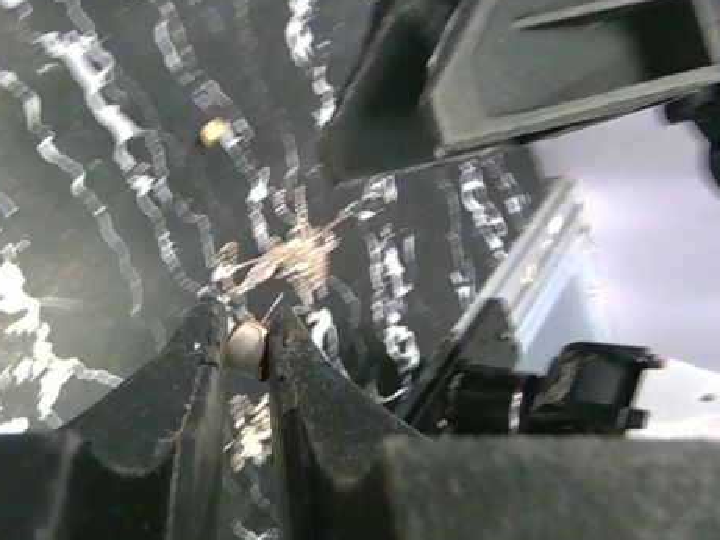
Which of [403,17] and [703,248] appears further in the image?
[703,248]

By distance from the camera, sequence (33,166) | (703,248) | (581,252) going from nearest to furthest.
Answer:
(33,166), (703,248), (581,252)

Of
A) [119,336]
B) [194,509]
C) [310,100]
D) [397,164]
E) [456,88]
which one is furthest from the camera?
[310,100]

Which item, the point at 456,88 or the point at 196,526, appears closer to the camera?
the point at 196,526

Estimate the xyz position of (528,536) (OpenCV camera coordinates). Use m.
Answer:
(0.007, 0.012, 0.032)

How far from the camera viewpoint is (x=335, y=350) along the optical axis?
17.90 inches

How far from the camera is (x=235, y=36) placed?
38.3 cm

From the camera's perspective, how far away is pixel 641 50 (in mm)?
178

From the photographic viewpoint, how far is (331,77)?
0.451m

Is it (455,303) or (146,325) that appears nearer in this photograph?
(146,325)

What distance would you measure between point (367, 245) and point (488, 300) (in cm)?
17.2

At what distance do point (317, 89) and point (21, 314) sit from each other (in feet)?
0.791

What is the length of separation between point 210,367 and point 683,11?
0.145 meters

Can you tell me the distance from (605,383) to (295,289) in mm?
210

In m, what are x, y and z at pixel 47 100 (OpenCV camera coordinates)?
(-0.145, -0.079, 0.294)

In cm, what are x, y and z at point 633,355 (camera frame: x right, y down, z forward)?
(17.5, 5.5, 47.2)

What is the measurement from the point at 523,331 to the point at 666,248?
0.186 meters

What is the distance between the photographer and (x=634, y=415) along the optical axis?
17.60 inches

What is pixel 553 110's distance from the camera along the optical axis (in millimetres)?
156

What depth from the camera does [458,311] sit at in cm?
57.5

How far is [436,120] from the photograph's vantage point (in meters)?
0.139

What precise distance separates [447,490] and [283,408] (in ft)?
0.197

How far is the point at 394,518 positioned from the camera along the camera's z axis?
0.124 ft
